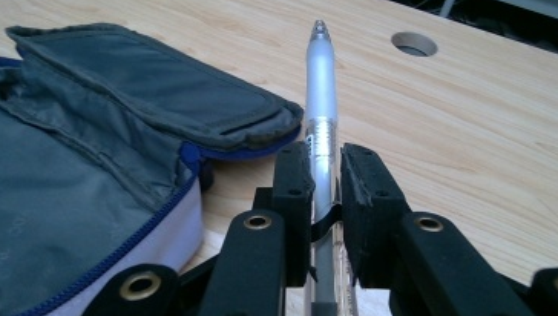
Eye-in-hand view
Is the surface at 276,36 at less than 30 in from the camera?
Yes
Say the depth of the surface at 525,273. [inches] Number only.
7.3
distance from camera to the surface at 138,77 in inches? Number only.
9.3
